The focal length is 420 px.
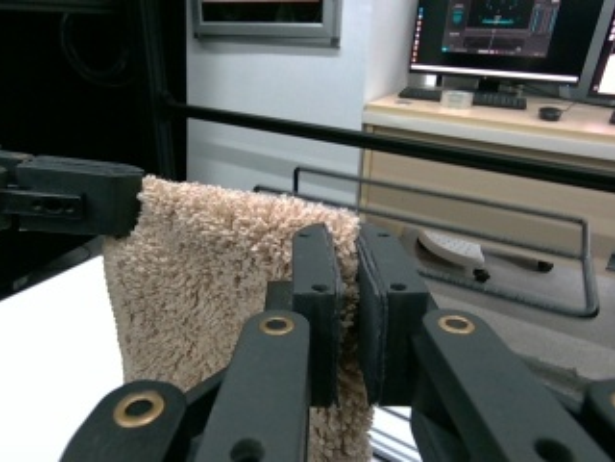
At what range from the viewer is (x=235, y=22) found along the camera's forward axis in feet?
4.96

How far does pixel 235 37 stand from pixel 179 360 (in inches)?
62.74

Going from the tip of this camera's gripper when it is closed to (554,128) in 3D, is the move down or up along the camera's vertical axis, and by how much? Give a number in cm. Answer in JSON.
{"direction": "up", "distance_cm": 29.7}

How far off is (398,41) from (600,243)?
0.95m

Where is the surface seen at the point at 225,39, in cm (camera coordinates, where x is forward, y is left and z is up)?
(156.2, 30.8, 72.0)

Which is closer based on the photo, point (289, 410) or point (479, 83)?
point (289, 410)

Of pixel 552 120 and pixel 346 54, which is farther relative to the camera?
pixel 346 54

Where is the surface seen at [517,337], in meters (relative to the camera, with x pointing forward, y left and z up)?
(1.471, -0.740, -0.375)

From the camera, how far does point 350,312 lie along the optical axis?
95 millimetres

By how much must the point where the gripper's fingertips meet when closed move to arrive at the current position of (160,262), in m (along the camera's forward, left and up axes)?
(0.041, 0.062, -0.005)

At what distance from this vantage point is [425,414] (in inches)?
2.87

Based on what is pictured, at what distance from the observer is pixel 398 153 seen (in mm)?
1100

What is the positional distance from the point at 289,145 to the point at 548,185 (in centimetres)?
89.0

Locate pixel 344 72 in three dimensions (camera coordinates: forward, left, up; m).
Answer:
(1.387, -0.124, 0.527)

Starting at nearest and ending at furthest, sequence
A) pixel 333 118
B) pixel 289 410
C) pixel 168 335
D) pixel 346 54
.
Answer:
pixel 289 410, pixel 168 335, pixel 346 54, pixel 333 118

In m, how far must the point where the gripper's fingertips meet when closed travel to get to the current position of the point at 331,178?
1.47

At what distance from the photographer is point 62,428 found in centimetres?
40.4

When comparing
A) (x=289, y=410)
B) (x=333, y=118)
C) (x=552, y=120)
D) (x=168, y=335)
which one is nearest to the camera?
(x=289, y=410)

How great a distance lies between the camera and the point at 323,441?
96 mm

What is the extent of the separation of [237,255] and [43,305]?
576 millimetres

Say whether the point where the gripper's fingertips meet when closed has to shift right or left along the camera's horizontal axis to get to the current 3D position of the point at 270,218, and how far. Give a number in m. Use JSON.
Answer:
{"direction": "left", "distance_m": 0.019}

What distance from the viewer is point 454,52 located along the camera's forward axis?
1.59 m

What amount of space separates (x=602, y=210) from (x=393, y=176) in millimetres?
634

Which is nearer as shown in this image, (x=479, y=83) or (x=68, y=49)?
(x=68, y=49)

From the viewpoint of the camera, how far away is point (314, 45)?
1.40m

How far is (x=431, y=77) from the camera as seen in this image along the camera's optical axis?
1.73 meters

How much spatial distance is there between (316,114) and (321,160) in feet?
0.56
